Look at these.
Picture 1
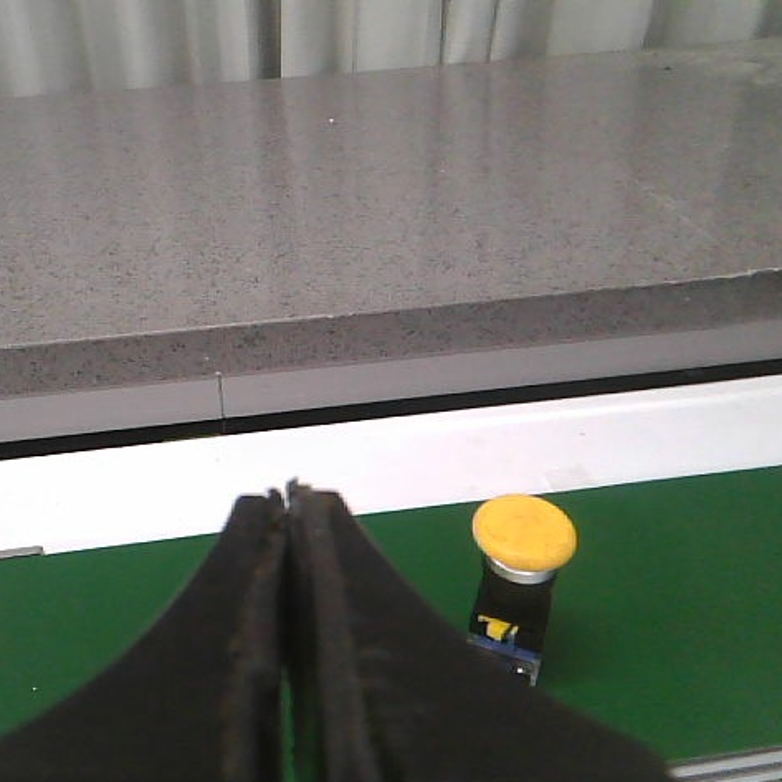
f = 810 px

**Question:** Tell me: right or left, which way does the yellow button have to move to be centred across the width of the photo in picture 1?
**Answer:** Left.

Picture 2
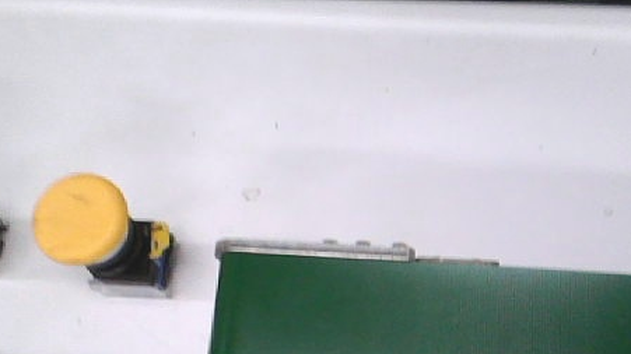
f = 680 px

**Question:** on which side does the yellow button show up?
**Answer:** Left.

